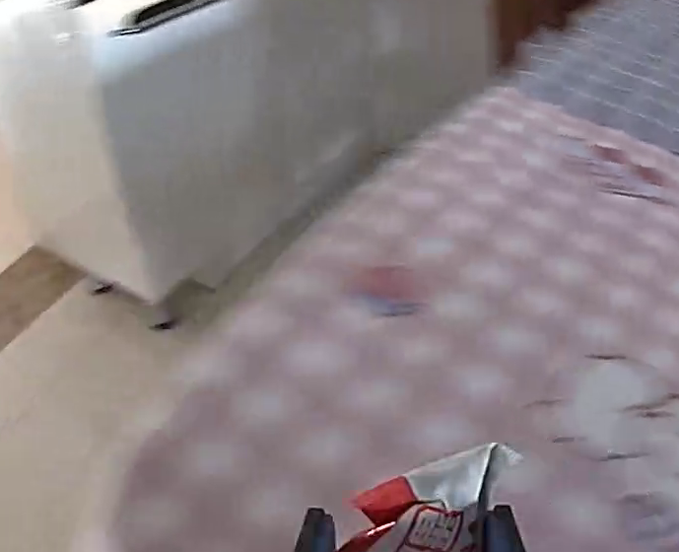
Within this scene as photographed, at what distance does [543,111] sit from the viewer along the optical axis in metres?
0.34

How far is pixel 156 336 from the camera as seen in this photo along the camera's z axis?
1218 millimetres

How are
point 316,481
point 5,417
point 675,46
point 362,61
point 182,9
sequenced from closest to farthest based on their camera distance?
point 316,481 < point 675,46 < point 182,9 < point 5,417 < point 362,61

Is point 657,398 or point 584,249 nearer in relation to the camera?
point 657,398

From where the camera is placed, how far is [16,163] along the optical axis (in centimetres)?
127.8

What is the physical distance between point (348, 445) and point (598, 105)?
290mm

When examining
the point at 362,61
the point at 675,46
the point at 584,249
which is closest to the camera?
the point at 584,249

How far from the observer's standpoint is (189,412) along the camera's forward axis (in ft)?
0.60

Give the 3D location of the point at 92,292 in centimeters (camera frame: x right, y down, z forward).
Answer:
(-57.5, 2.1, 133.6)

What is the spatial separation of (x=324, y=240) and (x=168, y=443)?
106 millimetres

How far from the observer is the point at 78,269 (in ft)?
4.63

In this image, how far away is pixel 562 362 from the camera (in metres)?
0.20

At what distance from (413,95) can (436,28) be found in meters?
0.21

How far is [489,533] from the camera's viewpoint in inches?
4.03

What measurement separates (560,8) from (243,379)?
727 millimetres

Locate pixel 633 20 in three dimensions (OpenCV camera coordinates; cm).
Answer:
(28.8, -27.5, 53.5)

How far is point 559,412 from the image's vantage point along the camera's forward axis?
7.06 inches

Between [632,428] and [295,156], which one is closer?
[632,428]

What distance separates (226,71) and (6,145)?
595mm

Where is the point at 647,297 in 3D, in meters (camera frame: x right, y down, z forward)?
(0.121, 0.005, 0.219)

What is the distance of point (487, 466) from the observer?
11.7cm

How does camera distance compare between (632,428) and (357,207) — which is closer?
(632,428)

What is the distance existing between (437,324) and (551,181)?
0.12 metres
